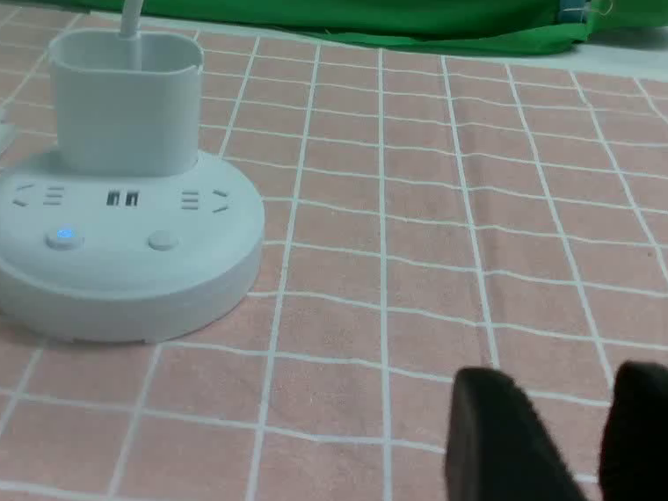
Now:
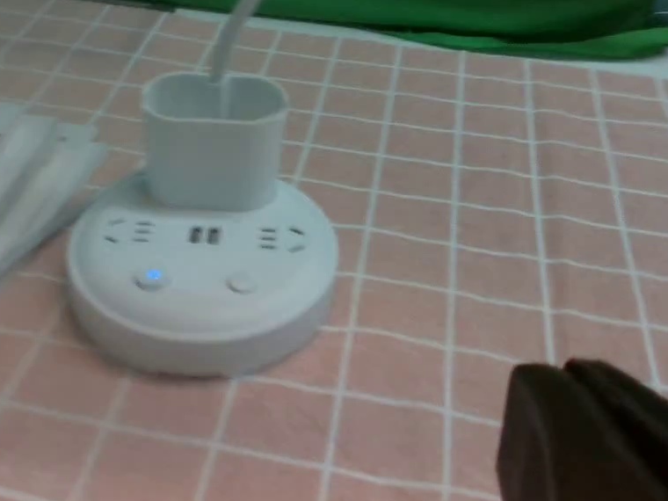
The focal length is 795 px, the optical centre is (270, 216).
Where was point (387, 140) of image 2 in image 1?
[310, 123]
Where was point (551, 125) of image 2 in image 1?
[471, 109]
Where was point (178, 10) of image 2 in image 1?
[93, 12]
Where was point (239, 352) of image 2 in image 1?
[163, 312]
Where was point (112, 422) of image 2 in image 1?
[22, 390]
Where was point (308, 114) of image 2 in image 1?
[230, 102]
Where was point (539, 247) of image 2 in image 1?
[467, 215]
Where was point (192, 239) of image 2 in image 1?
[109, 202]
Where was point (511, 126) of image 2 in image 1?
[432, 111]
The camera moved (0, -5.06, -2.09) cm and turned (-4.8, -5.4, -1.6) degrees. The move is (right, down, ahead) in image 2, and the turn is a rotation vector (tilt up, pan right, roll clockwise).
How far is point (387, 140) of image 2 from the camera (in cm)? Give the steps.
Match in image 1: (310, 123)
Lens distortion: small
Without the rotation = (310, 123) rotated by (4.8, 5.4, 1.6) degrees = (390, 56)
Parallax in y = 56 − 140 = -84 px
Pixels from centre = 56 − 216 = -160 px
Depth = (focal length × move down − pixels from centre × move ahead) ÷ parallax = (795 × (-5.06) − (-160) × (-2.09)) ÷ (-84) = (-4022.7 − 334.4) ÷ (-84) = -4357.1 ÷ (-84) = 51.9 cm
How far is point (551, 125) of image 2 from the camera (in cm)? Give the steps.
Match in image 1: (471, 109)
Lens distortion: small
Without the rotation = (471, 109) rotated by (4.8, 5.4, 1.6) degrees = (561, 43)
Parallax in y = 43 − 125 = -82 px
Pixels from centre = 43 − 216 = -173 px
Depth = (focal length × move down − pixels from centre × move ahead) ÷ parallax = (795 × (-5.06) − (-173) × (-2.09)) ÷ (-82) = (-4022.7 − 361.57) ÷ (-82) = -4384.27 ÷ (-82) = 53.5 cm
